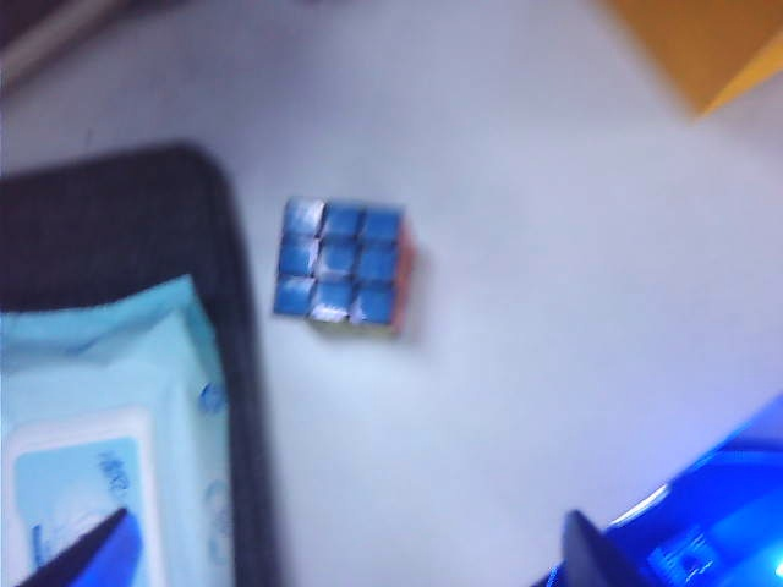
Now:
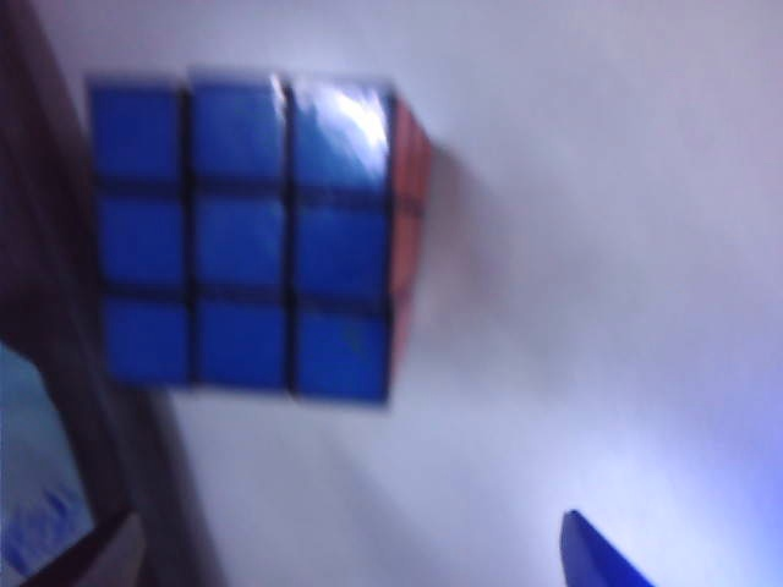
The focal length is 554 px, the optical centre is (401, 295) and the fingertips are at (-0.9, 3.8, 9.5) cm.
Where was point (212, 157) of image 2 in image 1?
[331, 227]
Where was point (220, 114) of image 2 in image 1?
[336, 213]
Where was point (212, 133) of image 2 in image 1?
[332, 219]
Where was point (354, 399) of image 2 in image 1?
[376, 323]
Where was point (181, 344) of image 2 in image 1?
[308, 296]
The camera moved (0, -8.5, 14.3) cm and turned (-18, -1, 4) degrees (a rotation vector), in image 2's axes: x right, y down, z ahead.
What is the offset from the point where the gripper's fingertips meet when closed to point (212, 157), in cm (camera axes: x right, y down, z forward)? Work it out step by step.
In image 1: (331, 227)
Lens distortion: small
With the camera's turn undone = (331, 227) rotated by (18, 1, -4) degrees = (323, 43)
Parallax in y = 43 - 157 = -114 px
Pixels from centre = 43 - 295 = -252 px
Depth = (focal length * move down - pixels from centre * move ahead) / parallax = (554 * (-8.5) - (-252) * 14.3) / (-114) = (-4709 - (-3603.6)) / (-114) = -1105.4 / (-114) = 9.7 cm
Right of the camera = (x - centre x) * depth / focal length = (212 - 401) * 9.7 / 554 = -3.3 cm
Down from the camera = (y - centre y) * depth / focal length = (157 - 295) * 9.7 / 554 = -2.4 cm
Offset = (right, down, depth) - fingertips = (-3.3, -2.4, 9.7) - (-0.9, 3.8, 9.5) = (-2.4, -6.2, 0.2) cm
Would the fingertips close on that exact spot? no
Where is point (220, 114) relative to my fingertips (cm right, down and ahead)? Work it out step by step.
In image 1: (336, 213)
Lens distortion: small
With the camera's turn undone = (336, 213) rotated by (18, 1, -4) degrees = (327, 25)
Parallax in x = 327 - 220 = 107 px
Pixels from centre = 327 - 401 = -74 px
Depth = (focal length * move right - pixels from centre * move ahead) / parallax = (554 * 0 - (-74) * 14.3) / 107 = (0 - (-1058.2)) / 107 = 1058.2 / 107 = 9.9 cm
Right of the camera = (x - centre x) * depth / focal length = (220 - 401) * 9.9 / 554 = -3.2 cm
Down from the camera = (y - centre y) * depth / focal length = (114 - 295) * 9.9 / 554 = -3.2 cm
Offset = (right, down, depth) - fingertips = (-3.2, -3.2, 9.9) - (-0.9, 3.8, 9.5) = (-2.3, -7.0, 0.4) cm
Would the fingertips close on that exact spot? no
